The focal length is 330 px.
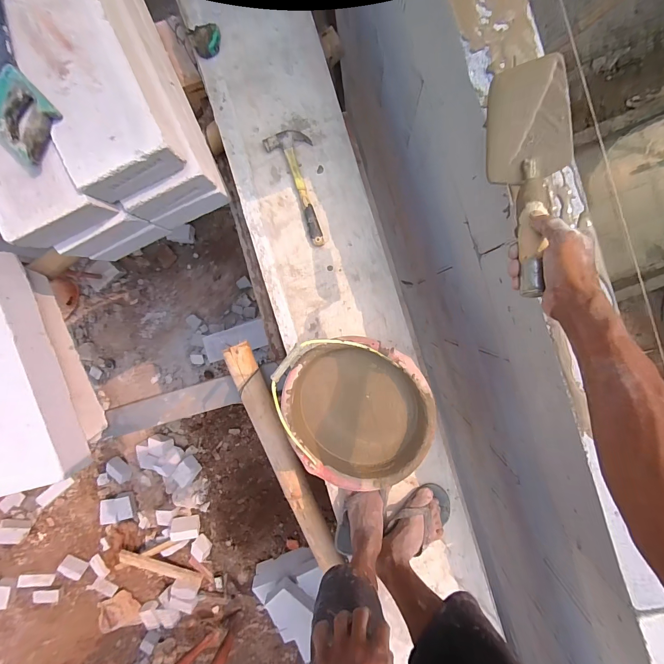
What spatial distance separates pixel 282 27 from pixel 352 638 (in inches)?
44.26

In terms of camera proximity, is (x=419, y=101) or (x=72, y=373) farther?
(x=72, y=373)

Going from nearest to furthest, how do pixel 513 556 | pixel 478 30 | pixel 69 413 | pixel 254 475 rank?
pixel 478 30, pixel 69 413, pixel 513 556, pixel 254 475

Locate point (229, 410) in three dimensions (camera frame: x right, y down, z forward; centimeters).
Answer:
(-72.7, 55.6, 235.9)

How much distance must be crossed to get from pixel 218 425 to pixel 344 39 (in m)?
2.202

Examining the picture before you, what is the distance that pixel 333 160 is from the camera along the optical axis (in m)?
0.768

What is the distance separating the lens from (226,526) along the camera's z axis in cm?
227.0

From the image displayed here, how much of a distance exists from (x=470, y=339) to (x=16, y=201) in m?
1.068

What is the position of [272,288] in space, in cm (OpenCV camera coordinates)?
(-14.4, -10.7, 81.2)

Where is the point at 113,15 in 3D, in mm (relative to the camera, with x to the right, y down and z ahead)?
(-398, -576, 608)

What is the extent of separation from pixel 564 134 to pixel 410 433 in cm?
52.3

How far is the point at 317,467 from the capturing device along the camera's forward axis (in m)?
0.618

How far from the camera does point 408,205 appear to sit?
1232 mm

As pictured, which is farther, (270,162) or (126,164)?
(270,162)

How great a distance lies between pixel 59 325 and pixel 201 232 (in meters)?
1.677

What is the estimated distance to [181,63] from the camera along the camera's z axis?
2.742 ft

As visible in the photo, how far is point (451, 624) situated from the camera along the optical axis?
497 millimetres

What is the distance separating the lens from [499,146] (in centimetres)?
43.2

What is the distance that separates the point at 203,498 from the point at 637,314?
10.266ft

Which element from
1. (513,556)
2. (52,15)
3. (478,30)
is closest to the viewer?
(478,30)

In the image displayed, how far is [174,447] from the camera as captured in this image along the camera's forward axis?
235.8 centimetres

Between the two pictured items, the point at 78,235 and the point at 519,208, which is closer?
the point at 519,208

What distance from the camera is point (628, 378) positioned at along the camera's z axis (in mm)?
281
